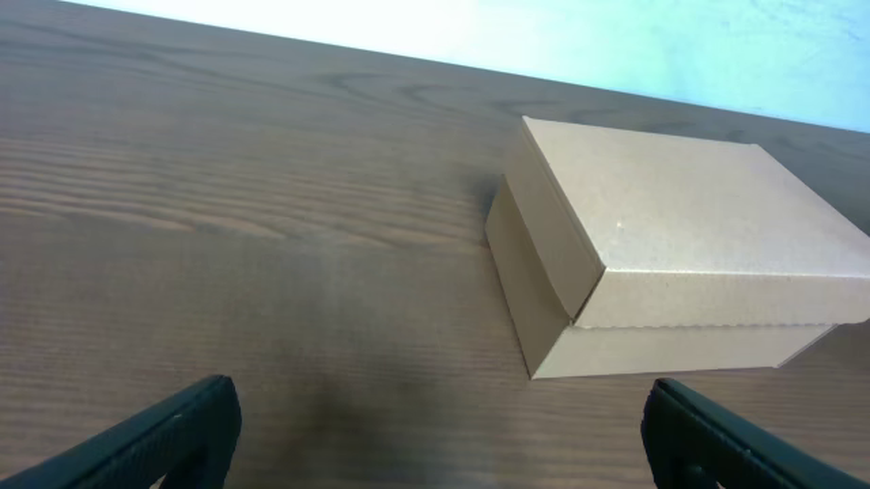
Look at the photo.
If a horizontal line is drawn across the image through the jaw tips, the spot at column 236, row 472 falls below it.
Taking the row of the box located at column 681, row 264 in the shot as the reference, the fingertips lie below it.
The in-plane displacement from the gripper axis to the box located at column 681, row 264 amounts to 11.4 cm to the right and 2.6 cm down.
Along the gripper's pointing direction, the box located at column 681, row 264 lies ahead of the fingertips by 11.0 cm.
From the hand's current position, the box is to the right.
